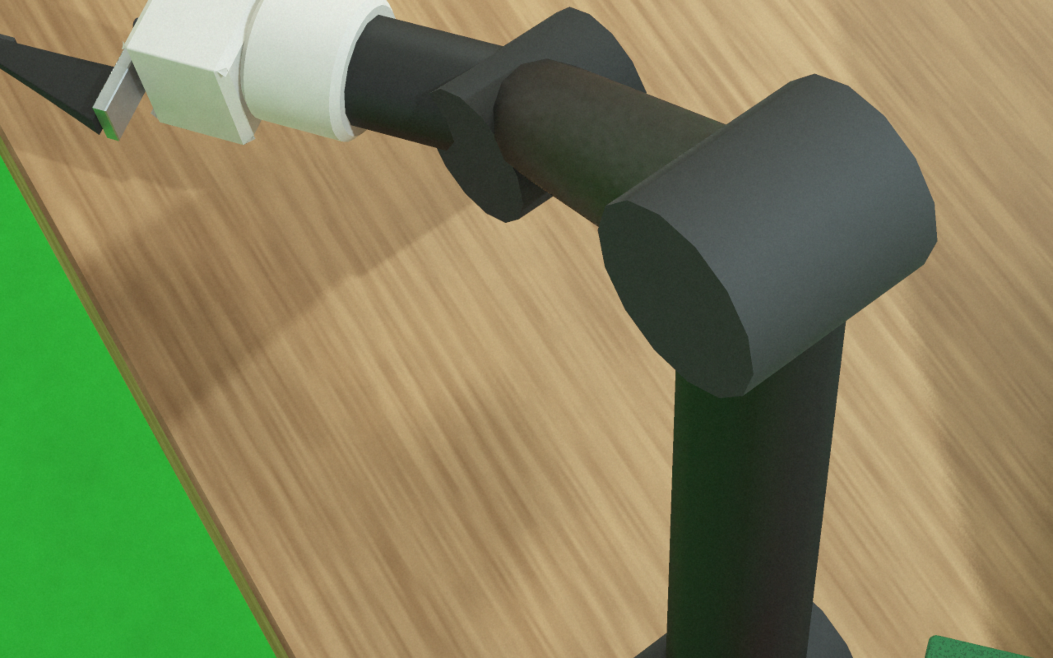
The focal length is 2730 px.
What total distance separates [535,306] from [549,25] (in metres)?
0.132

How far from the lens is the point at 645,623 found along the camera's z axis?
101.6cm

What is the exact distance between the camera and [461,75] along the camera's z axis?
3.319ft

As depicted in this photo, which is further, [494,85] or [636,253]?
[494,85]

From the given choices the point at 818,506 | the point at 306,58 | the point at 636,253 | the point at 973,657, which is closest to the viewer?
the point at 636,253

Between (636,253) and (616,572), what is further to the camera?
(616,572)

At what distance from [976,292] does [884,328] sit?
0.042 meters

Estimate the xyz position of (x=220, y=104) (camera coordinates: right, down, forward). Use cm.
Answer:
(-11.7, -8.6, 104.7)

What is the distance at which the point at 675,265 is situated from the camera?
66.3 cm

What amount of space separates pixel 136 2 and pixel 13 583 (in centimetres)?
86.8

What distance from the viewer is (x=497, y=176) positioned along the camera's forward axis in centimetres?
100.9

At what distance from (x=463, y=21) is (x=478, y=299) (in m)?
0.152

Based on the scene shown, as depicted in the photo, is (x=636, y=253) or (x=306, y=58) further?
(x=306, y=58)

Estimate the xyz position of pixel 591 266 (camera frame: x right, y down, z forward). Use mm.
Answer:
(27, -25, 1114)

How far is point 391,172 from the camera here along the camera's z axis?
1.146m

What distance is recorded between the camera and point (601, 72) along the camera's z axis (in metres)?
1.008

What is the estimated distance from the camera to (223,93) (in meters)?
1.039

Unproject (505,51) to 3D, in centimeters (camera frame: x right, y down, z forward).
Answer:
(-0.8, -10.3, 101.5)

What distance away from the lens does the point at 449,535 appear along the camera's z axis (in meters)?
1.040

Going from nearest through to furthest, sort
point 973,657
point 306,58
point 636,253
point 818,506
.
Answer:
point 636,253 < point 818,506 < point 973,657 < point 306,58

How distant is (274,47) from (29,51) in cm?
10.8

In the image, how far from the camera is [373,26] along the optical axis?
3.385 feet

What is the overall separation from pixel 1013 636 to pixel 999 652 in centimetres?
4.9
